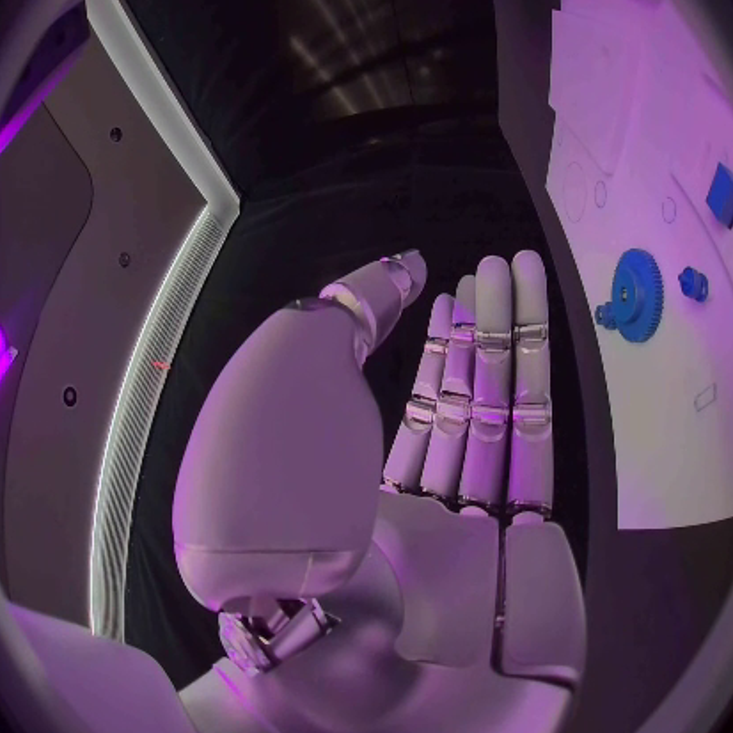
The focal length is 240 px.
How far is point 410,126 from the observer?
41.23 inches

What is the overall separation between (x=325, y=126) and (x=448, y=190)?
0.837 meters

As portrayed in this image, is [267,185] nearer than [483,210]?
No

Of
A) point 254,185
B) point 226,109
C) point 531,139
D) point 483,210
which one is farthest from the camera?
point 254,185

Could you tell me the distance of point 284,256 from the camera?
3.525ft

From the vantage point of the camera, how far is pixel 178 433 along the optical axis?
0.931m

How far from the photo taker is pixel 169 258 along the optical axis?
3.559 ft

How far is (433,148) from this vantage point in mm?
996

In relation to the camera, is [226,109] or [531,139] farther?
[226,109]

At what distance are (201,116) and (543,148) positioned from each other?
2.053 metres

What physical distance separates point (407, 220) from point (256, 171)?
51.00 inches

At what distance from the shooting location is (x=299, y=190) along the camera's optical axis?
1250 millimetres

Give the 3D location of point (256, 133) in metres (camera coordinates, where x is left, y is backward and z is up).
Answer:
(0.742, -1.208, 1.230)

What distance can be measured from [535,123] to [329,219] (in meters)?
0.963

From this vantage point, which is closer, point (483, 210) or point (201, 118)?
point (483, 210)

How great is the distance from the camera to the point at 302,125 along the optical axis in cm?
114.0

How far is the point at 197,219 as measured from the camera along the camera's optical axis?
1235mm

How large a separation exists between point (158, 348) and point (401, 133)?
163.9cm

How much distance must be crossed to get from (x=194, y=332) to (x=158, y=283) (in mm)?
339

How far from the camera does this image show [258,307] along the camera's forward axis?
1.005 m

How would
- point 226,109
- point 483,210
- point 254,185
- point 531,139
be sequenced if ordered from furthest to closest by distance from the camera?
point 254,185 → point 226,109 → point 483,210 → point 531,139

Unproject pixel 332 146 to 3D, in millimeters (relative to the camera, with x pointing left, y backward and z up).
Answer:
(211, -1224, 1077)

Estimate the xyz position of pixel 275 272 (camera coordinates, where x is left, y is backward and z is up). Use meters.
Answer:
(0.429, -1.055, 0.354)
